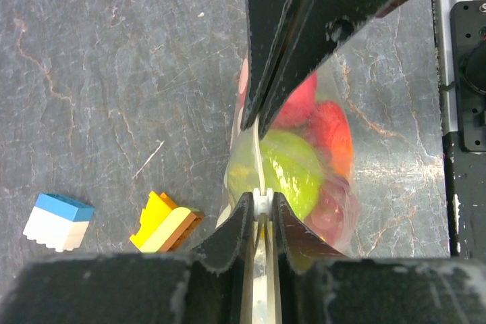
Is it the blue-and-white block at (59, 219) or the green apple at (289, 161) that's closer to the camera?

the green apple

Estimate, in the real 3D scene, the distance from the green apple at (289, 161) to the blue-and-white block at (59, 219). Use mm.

around 358 millimeters

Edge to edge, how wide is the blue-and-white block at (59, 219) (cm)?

around 7.2 centimeters

